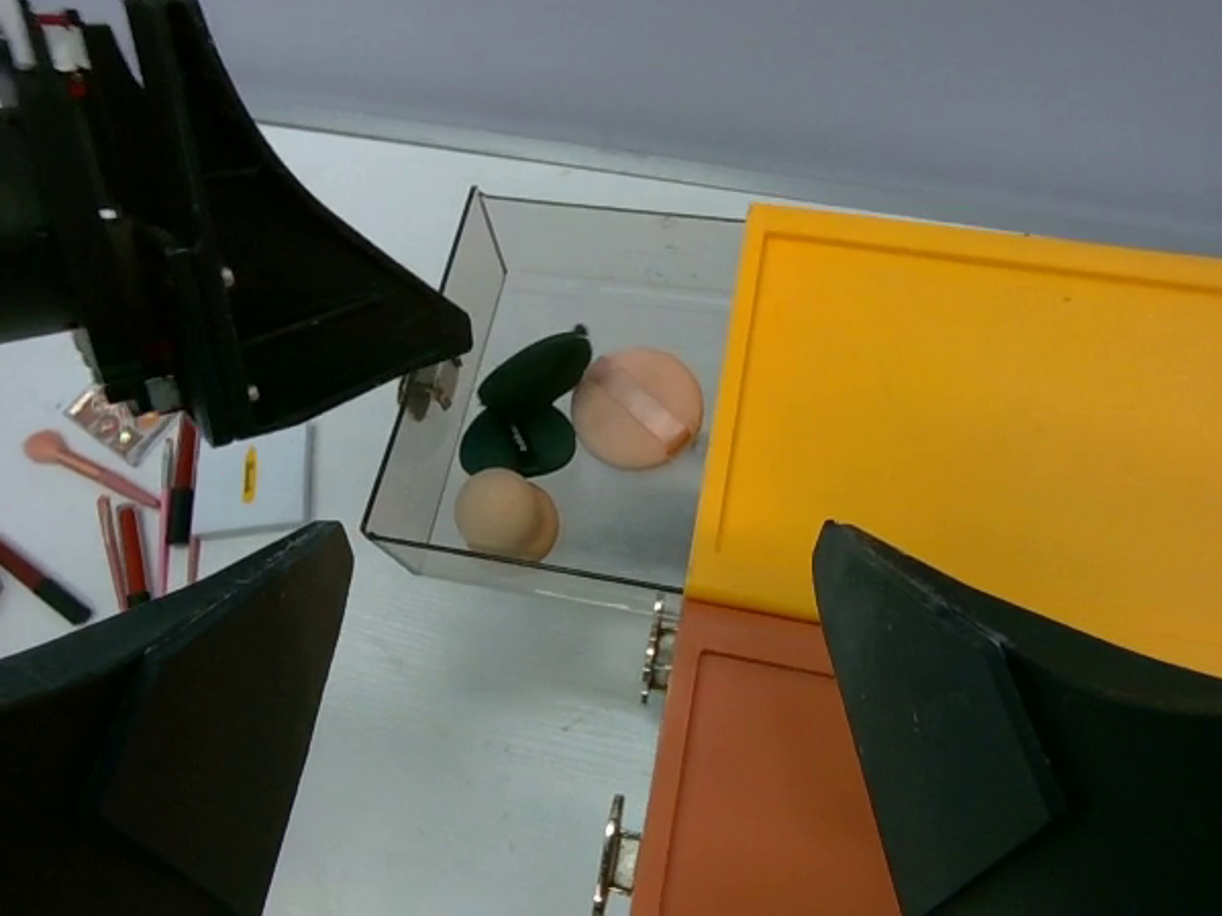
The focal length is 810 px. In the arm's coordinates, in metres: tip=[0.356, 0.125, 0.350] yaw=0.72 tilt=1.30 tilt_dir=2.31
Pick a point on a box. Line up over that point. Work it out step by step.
Box: pixel (535, 268)
Going straight down, the gripper lands at: (627, 716)
Offset right in the image ≈ -0.036 m
Offset up in the image ≈ 0.188 m
Image right, in the arm's axes = (cos(yaw), sin(yaw)) = (cos(0.72), sin(0.72)) = (0.752, 0.659)
Image up, in the arm's axes = (-sin(yaw), cos(yaw)) = (-0.659, 0.752)
Move = offset right × image right + offset up × image up = -0.036 × (0.752, 0.659) + 0.188 × (-0.659, 0.752) = (-0.151, 0.118) m
Goal = tip + move = (0.356, 0.125) + (-0.151, 0.118) = (0.205, 0.243) m
Distance to move = √((-0.151)² + 0.118²) = 0.192 m
Already lined up (within 0.02 m)? 0.192 ≥ 0.02, so no
